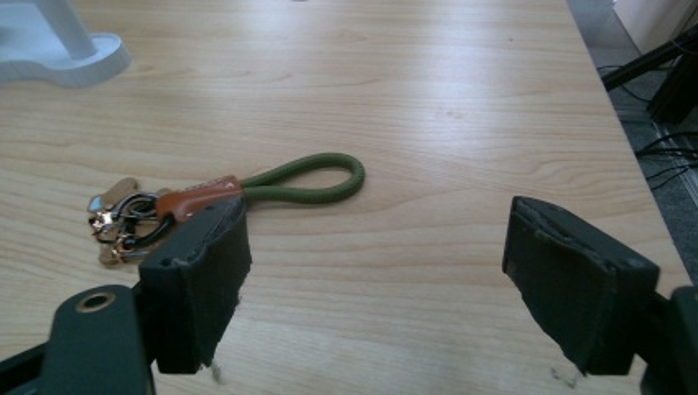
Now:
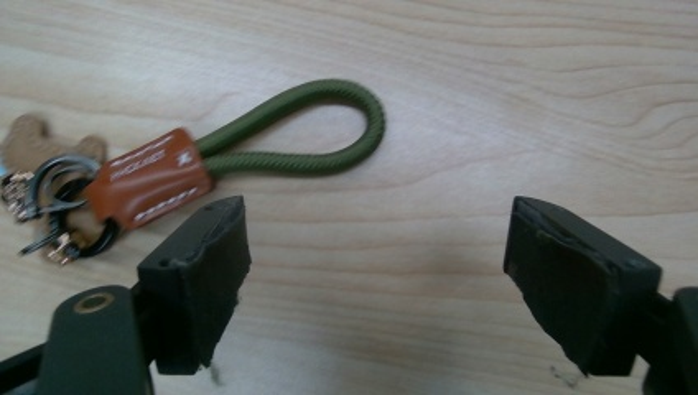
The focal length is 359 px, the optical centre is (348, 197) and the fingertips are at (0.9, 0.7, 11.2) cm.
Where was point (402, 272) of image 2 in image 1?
[381, 265]
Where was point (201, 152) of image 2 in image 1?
[241, 185]
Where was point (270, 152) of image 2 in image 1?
[287, 187]
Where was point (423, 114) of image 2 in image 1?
[390, 173]
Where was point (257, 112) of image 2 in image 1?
[282, 167]
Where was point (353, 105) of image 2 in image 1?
[343, 166]
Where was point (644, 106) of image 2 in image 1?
[534, 164]
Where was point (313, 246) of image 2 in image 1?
[312, 250]
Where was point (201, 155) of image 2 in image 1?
[241, 186]
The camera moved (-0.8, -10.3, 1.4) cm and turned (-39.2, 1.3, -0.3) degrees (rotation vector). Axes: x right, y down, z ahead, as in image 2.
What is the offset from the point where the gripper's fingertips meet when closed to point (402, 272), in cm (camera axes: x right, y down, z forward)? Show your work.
Same point in image 1: (381, 265)
Lens distortion: small
Without the rotation = (381, 265) rotated by (39.2, -1.3, 0.3) degrees = (376, 3)
Disparity in y = 3 − 272 = -269 px
Pixels from centre = 3 − 197 = -194 px
Depth = (focal length × move down − pixels from centre × move ahead) / disparity = (359 × (-10.3) − (-194) × 1.4) / (-269) = (-3697.7 − (-271.6)) / (-269) = -3426.1 / (-269) = 12.7 cm
Right of the camera = (x − centre x) × depth / focal length = (402 − 348) × 12.7 / 359 = 1.9 cm
Down from the camera = (y − centre y) × depth / focal length = (272 − 197) × 12.7 / 359 = 2.7 cm
Offset = (right, down, depth) − fingertips = (1.9, 2.7, 12.7) − (0.9, 0.7, 11.2) = (1.0, 2.0, 1.5) cm
Would the fingertips close on that exact spot? no
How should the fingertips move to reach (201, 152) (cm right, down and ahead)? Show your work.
Same point in image 1: (241, 185)
Lens distortion: small
Without the rotation = (241, 185) rotated by (39.2, -1.3, 0.3) degrees = (196, -119)
Disparity in y = -119 − 152 = -271 px
Pixels from centre = -119 − 197 = -316 px
Depth = (focal length × move down − pixels from centre × move ahead) / disparity = (359 × (-10.3) − (-316) × 1.4) / (-271) = (-3697.7 − (-442.4)) / (-271) = -3255.3 / (-271) = 12.0 cm
Right of the camera = (x − centre x) × depth / focal length = (201 − 348) × 12.0 / 359 = -4.9 cm
Down from the camera = (y − centre y) × depth / focal length = (152 − 197) × 12.0 / 359 = -1.5 cm
Offset = (right, down, depth) − fingertips = (-4.9, -1.5, 12.0) − (0.9, 0.7, 11.2) = (-5.8, -2.2, 0.8) cm
Would the fingertips close on that exact spot? no
